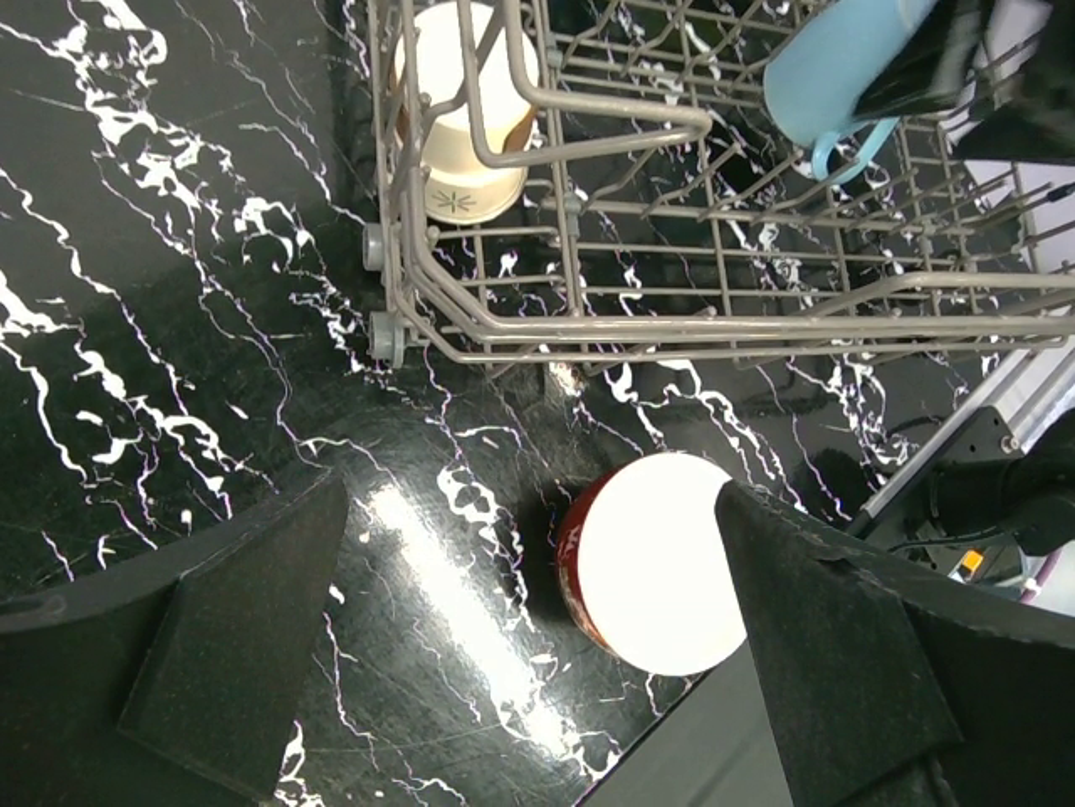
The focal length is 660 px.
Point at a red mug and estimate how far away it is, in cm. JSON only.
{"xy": [655, 564], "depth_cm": 33.0}
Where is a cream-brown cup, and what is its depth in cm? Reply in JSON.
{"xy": [440, 148], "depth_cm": 31.5}
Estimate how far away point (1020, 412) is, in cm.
56.5
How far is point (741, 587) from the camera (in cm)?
13.7
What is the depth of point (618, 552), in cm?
32.4
